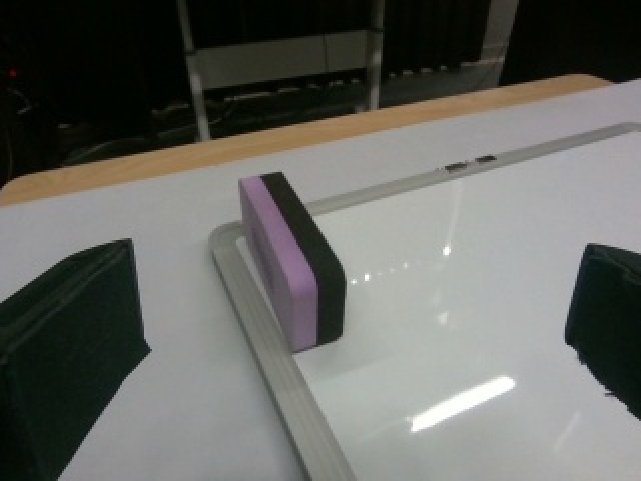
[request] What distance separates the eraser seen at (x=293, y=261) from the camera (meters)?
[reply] I'd estimate 0.207 meters.
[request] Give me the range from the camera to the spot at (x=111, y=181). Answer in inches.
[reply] It's roughly 16.6 inches from the lens.
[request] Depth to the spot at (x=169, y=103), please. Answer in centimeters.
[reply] The spot at (x=169, y=103) sits about 192.0 centimeters away.
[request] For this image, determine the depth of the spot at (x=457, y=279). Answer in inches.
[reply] The depth is 10.7 inches.
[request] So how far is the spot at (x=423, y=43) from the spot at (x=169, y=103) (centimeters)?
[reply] 144.4 centimeters
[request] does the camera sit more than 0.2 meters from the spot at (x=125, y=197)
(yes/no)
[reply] Yes.
